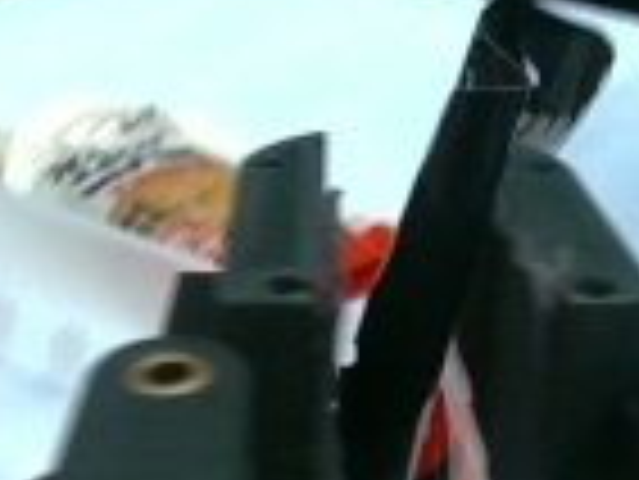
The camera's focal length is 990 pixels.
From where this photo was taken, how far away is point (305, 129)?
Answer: I'd estimate 0.446 meters.
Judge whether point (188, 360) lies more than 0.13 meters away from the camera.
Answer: no
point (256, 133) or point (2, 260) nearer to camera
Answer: Point (2, 260), I think.
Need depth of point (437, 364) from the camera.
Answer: Somewhere near 0.096 meters.
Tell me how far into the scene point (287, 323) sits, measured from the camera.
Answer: It's roughly 0.079 meters from the lens.
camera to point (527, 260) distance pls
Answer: Point (527, 260) sits about 0.083 meters away.
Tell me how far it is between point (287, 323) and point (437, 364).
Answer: Around 0.023 meters.
